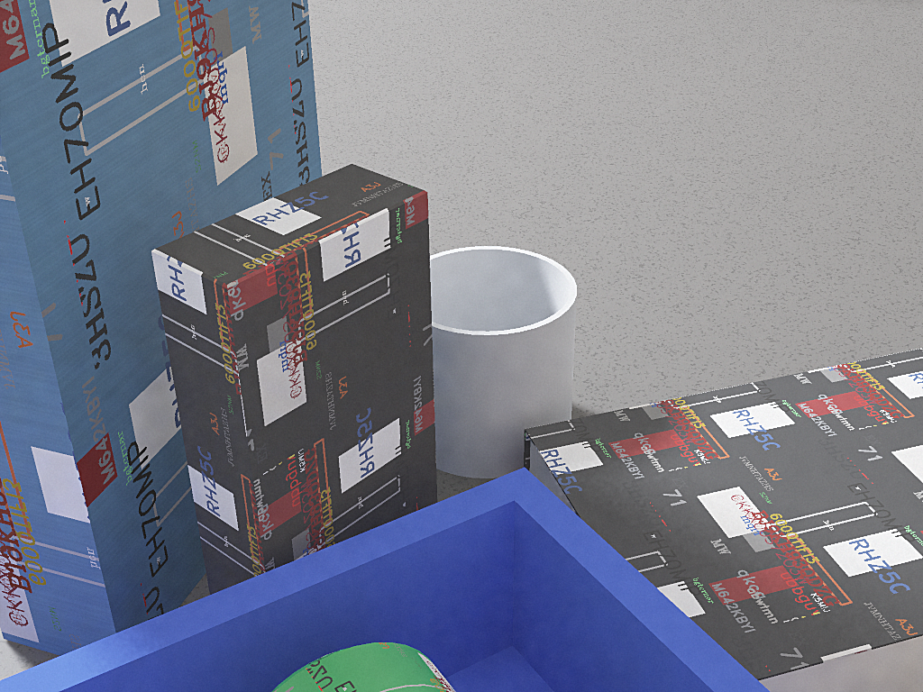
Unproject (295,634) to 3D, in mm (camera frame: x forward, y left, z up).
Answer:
(395, 55, -95)

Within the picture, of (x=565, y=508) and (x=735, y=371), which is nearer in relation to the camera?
(x=565, y=508)

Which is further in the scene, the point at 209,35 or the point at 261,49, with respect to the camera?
the point at 261,49

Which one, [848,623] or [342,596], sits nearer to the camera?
[342,596]

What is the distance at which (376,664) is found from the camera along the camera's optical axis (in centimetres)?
35.6

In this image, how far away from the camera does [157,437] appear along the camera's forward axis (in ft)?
1.465

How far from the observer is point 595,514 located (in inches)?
18.80

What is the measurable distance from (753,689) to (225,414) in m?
0.182

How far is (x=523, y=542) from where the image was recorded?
1.403 ft

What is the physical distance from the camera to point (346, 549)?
15.87 inches

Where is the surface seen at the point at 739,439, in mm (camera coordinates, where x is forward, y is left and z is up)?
(519, -121, -40)

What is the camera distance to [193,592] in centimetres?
49.3

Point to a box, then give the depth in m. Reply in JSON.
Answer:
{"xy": [303, 368], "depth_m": 0.388}

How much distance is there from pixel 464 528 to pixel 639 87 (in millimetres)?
652

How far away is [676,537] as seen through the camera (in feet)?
1.527

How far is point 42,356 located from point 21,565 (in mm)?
104

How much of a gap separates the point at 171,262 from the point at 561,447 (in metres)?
0.211

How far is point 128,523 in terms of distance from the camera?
438mm
